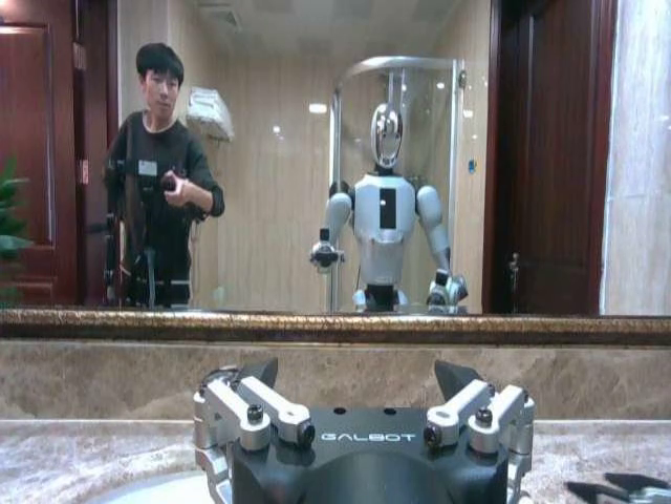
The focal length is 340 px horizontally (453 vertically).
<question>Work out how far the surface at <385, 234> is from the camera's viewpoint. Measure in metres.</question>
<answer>~0.736 m</answer>
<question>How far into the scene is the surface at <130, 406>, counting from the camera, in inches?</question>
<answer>~14.2 in</answer>
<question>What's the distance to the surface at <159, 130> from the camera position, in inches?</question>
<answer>~30.0 in</answer>
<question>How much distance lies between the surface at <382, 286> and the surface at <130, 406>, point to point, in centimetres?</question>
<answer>~50.0 cm</answer>
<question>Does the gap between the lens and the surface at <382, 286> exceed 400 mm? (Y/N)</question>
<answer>Y</answer>
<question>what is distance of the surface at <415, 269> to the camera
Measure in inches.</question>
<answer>~52.8 in</answer>
